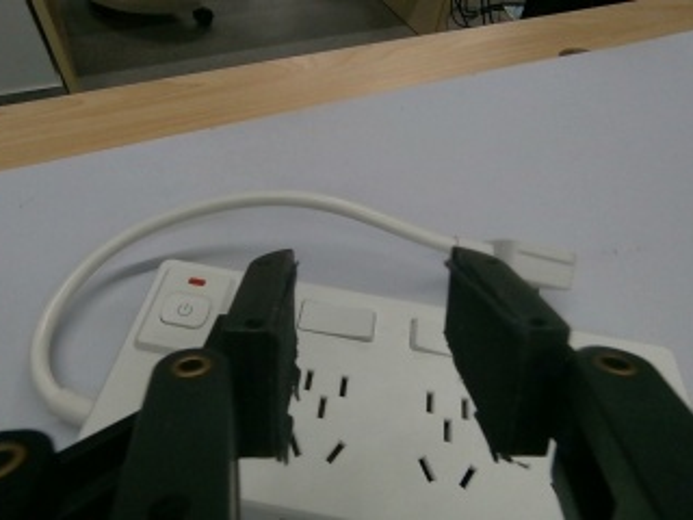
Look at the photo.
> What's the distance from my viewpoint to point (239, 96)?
35.1cm
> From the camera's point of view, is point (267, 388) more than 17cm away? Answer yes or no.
No
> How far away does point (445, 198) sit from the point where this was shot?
27.4cm
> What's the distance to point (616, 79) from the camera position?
38.0cm
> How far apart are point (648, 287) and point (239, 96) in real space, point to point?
29.2cm
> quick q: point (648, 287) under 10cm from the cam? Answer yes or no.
No
